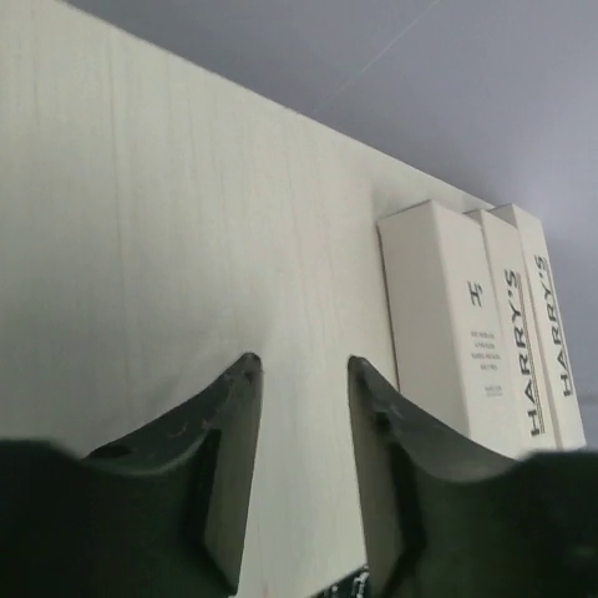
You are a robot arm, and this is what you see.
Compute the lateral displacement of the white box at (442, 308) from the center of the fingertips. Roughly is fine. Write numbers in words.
six centimetres to the right
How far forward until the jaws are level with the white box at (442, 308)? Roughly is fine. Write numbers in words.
six centimetres
